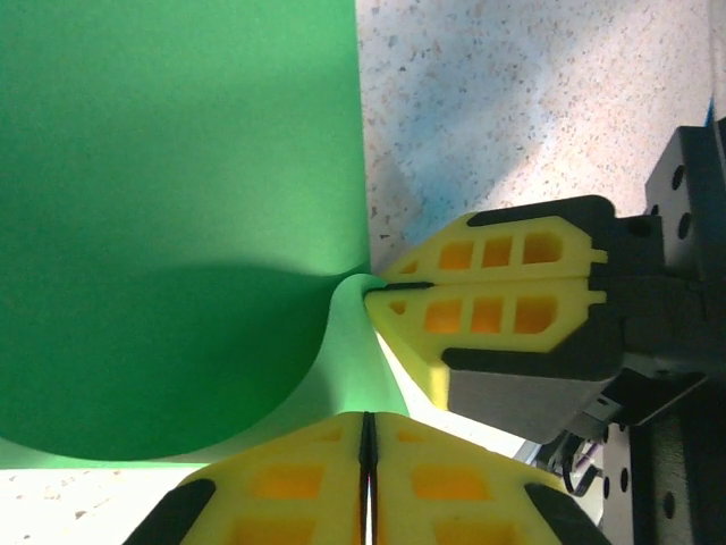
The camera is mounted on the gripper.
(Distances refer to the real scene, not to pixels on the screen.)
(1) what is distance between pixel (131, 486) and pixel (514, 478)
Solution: 86 mm
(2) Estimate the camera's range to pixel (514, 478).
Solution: 64 mm
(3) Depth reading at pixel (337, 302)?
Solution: 124 mm
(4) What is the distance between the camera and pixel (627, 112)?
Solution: 272 mm
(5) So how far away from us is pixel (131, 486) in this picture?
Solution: 100 mm
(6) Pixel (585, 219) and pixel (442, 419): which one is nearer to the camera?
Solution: pixel (585, 219)
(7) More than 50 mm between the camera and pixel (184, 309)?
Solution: yes
